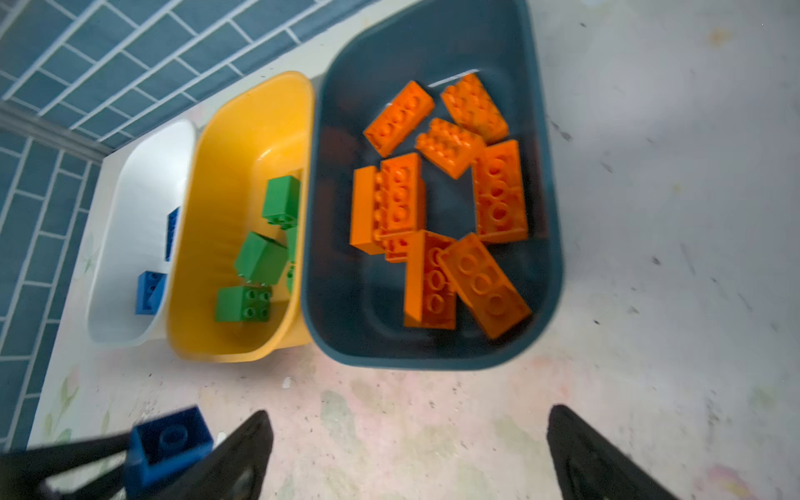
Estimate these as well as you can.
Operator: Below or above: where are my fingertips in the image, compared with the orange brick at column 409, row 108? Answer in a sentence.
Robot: In the image, the fingertips are below the orange brick at column 409, row 108.
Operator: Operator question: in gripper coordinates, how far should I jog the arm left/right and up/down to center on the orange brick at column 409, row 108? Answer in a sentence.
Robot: The gripper should go 6 mm to the right and 88 mm up.
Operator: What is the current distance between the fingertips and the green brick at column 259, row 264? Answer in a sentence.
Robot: It measures 234 mm.
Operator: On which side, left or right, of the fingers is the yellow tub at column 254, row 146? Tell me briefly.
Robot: Hmm, left.
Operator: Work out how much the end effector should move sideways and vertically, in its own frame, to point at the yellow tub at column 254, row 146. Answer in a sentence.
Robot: The in-plane displacement from the gripper axis to the yellow tub at column 254, row 146 amounts to 178 mm to the left and 50 mm up.
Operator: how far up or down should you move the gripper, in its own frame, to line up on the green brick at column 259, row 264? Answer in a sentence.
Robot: The up/down offset of the green brick at column 259, row 264 from the tool axis, in the gripper's frame, is 39 mm down.
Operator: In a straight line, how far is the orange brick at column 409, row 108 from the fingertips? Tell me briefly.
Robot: About 247 mm straight-line.
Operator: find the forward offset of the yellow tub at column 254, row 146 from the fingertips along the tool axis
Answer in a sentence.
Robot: That'd be 298 mm.
